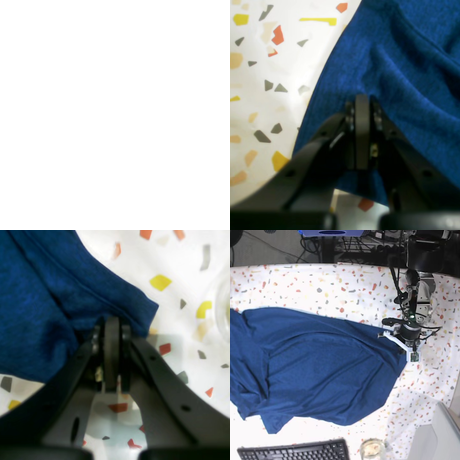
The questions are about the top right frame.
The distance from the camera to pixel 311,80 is 13.9 cm.
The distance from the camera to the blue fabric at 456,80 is 11.4 cm.
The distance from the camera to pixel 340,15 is 14.4 cm.
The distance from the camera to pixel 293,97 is 13.9 cm.
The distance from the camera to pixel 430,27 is 12.5 cm.
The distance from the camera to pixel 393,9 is 13.2 cm.
